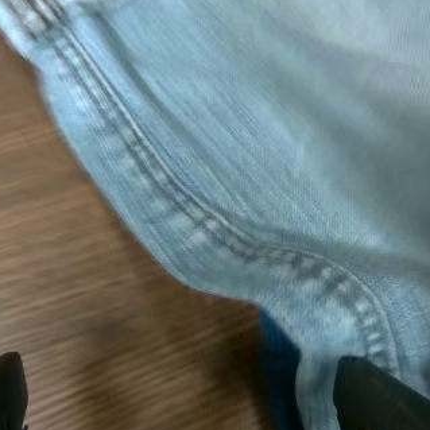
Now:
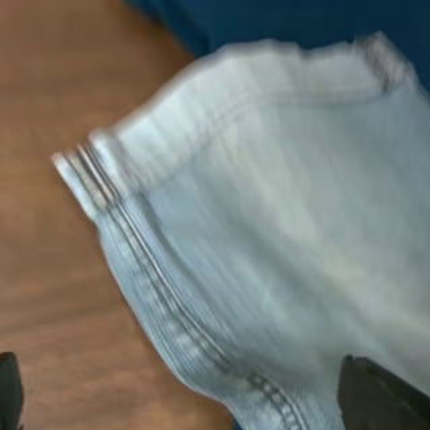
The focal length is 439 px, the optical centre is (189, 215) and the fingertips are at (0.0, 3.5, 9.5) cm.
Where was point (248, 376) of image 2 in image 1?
[290, 260]
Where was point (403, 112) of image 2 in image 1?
out of view
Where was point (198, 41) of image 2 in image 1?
out of view
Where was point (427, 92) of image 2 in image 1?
out of view
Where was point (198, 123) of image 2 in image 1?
out of view
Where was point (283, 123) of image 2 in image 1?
out of view
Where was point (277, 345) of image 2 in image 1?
[317, 223]
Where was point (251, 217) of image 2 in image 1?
[271, 37]
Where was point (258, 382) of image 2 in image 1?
[308, 267]
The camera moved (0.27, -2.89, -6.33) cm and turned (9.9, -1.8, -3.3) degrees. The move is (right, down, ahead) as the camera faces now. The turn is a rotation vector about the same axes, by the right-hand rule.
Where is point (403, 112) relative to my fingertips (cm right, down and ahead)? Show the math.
Match in image 1: out of view, so can't triangulate
Depth ≈ 22.1 cm
Right of the camera = (x - centre x) * depth / focal length = (403 - 189) * 22.1 / 439 = 10.8 cm
Down from the camera = (y - centre y) * depth / focal length = (112 - 215) * 22.1 / 439 = -5.2 cm
Offset = (right, down, depth) - fingertips = (10.8, -5.2, 22.1) - (0.0, 3.5, 9.5) = (10.8, -8.7, 12.6) cm
Would the fingertips close on that exact spot? no
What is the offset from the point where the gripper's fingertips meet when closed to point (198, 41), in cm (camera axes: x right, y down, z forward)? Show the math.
Match in image 1: out of view, so can't triangulate
Depth ≈ 23.3 cm
Right of the camera = (x - centre x) * depth / focal length = (198 - 189) * 23.3 / 439 = 0.5 cm
Down from the camera = (y - centre y) * depth / focal length = (41 - 215) * 23.3 / 439 = -9.2 cm
Offset = (right, down, depth) - fingertips = (0.5, -9.2, 23.3) - (0.0, 3.5, 9.5) = (0.5, -12.7, 13.8) cm
Would the fingertips close on that exact spot? no
